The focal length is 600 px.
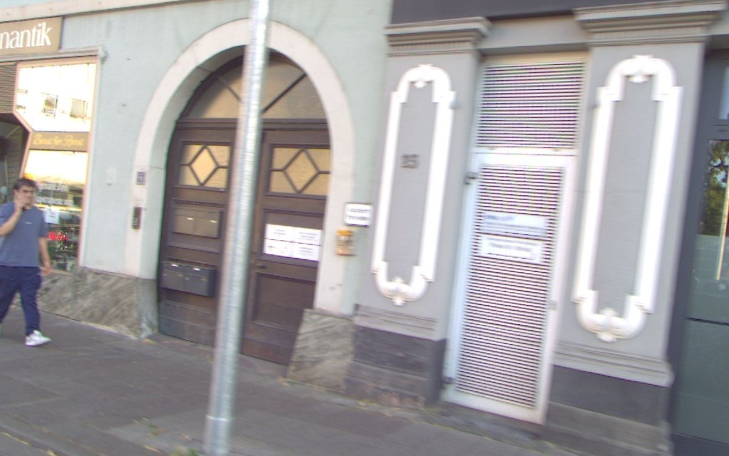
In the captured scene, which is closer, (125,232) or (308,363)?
(308,363)

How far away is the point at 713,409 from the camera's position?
4.35 metres

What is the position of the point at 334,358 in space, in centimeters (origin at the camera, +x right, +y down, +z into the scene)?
(-28, 119, 565)

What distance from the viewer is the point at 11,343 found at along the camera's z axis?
249 inches

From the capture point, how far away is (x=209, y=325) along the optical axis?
6.96 meters

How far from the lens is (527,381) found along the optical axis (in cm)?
494

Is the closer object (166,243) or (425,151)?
(425,151)

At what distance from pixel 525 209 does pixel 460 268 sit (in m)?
0.76

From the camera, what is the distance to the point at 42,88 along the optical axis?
9.17m

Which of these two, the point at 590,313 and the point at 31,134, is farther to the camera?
the point at 31,134

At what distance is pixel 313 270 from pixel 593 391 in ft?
9.95

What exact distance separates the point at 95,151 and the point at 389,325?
15.5 feet

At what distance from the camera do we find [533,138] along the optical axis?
513 cm

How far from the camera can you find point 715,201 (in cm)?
480

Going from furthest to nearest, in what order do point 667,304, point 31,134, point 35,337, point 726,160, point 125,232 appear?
point 31,134
point 125,232
point 35,337
point 726,160
point 667,304

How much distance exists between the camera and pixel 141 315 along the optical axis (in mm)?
7166

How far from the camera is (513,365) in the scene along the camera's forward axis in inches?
197

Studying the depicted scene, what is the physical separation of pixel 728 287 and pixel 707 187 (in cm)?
74

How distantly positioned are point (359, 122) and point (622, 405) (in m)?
3.32

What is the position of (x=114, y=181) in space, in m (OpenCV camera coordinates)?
(-3.08, -0.54, 7.61)

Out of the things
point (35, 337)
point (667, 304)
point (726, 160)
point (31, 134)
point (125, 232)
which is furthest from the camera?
point (31, 134)

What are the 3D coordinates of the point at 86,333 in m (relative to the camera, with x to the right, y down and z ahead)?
(-3.32, 1.22, 7.26)

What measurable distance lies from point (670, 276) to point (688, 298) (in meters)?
0.36
